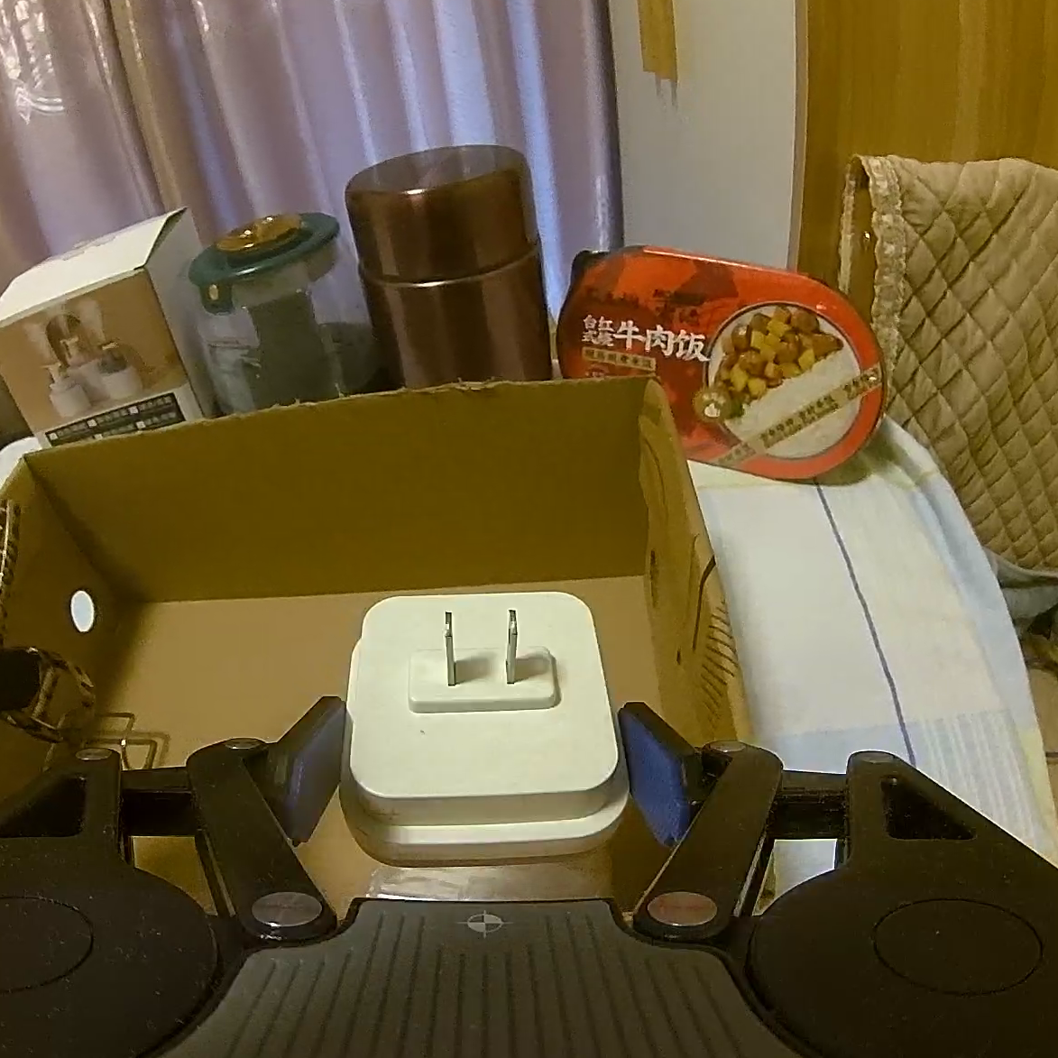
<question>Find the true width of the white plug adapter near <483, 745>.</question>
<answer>About 0.049 m</answer>
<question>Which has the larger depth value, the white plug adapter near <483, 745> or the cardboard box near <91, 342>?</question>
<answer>The cardboard box</answer>
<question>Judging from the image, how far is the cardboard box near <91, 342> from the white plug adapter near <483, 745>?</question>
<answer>About 0.380 m</answer>
